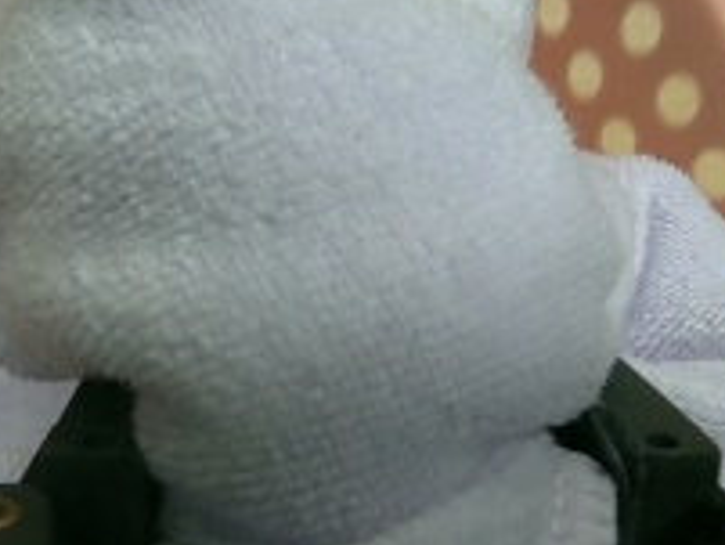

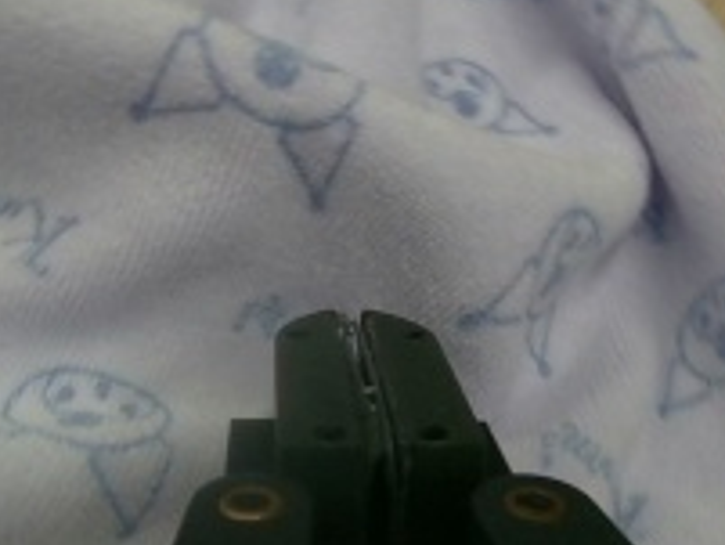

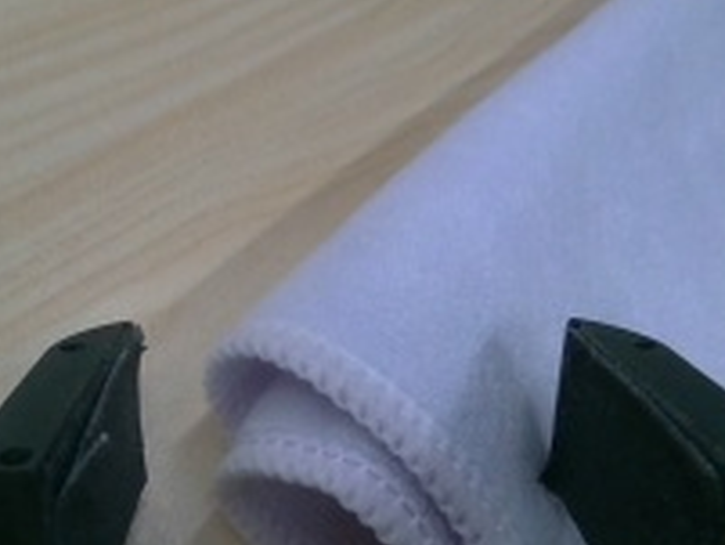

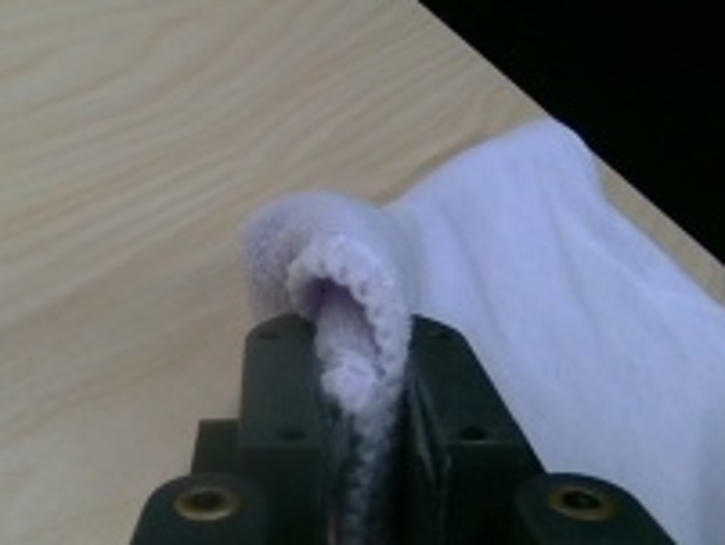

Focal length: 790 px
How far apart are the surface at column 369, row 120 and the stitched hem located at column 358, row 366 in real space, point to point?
~28.1 centimetres

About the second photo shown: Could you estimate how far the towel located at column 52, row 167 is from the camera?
Looks like 11.2 centimetres.

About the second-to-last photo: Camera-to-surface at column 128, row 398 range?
Close to 8.6 centimetres.

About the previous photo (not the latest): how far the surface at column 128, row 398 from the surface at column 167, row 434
Best guess: 2.8 centimetres.

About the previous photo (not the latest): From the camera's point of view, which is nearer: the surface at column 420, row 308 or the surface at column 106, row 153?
The surface at column 420, row 308 is the nearer one.

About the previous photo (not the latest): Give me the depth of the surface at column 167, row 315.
About 12.3 centimetres from the camera.

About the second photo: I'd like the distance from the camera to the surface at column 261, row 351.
Somewhere near 11.6 centimetres.

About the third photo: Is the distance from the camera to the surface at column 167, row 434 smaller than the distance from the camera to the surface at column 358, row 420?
No.

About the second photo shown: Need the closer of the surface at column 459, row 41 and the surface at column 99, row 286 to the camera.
Should be the surface at column 99, row 286.

